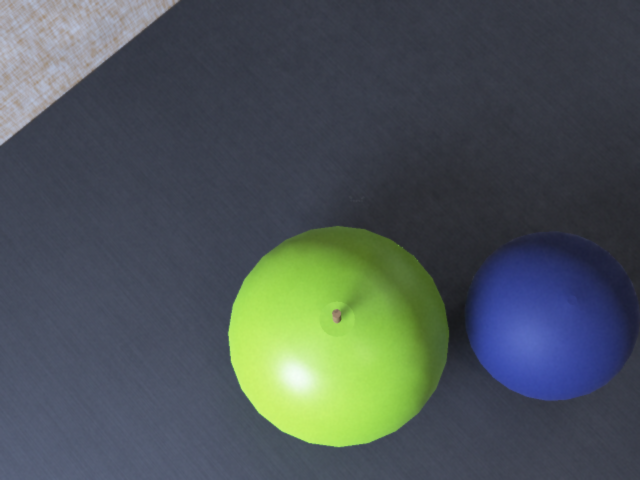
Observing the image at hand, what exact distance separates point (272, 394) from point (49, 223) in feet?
0.424

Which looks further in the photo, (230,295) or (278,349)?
(230,295)

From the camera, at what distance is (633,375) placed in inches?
11.66

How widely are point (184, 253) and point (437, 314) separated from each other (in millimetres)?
109

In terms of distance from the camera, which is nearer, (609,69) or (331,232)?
(331,232)

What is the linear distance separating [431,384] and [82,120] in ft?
0.586

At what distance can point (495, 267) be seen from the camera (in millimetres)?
264

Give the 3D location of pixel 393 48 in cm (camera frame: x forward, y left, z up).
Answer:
(33.2, -3.0, 7.9)

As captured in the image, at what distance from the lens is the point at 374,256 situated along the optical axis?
0.816 ft

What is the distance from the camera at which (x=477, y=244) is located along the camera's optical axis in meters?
0.311

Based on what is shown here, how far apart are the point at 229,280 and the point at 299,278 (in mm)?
72

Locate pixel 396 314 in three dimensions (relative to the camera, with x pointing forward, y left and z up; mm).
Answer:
(241, -23, -22)

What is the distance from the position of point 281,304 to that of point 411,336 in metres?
0.040

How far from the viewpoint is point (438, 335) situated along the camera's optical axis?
0.826 ft

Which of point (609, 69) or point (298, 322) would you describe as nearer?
point (298, 322)

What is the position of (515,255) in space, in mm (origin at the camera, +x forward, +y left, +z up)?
(262, -63, -5)

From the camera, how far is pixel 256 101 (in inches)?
12.94

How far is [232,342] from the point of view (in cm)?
25.8

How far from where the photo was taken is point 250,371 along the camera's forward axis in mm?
249

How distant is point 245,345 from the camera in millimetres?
249
